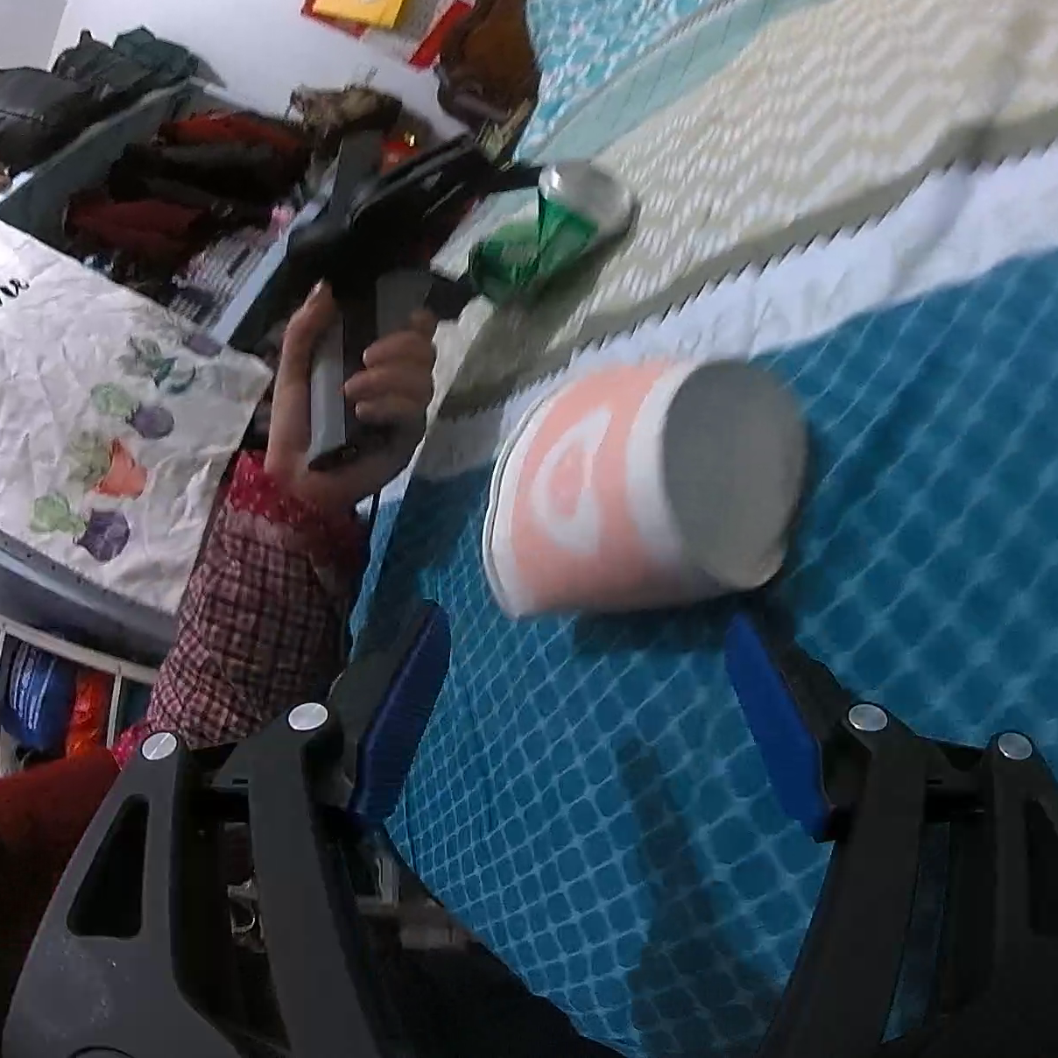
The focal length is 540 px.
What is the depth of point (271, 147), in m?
1.321
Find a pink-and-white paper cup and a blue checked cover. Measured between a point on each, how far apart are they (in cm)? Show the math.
Pink-and-white paper cup: pixel (650, 483), depth ≈ 10.5 cm
Blue checked cover: pixel (1039, 538), depth ≈ 7.8 cm
Difference in the image plane ≈ 7.7 cm
Depth difference = 10.5 - 7.8 = 2.7 cm
Distance = sqrt(difference in the image plane^2 + depth difference^2) = sqrt(7.7^2 + 2.7^2) = 8.2 cm
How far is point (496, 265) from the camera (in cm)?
30.9
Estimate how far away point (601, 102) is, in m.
0.436
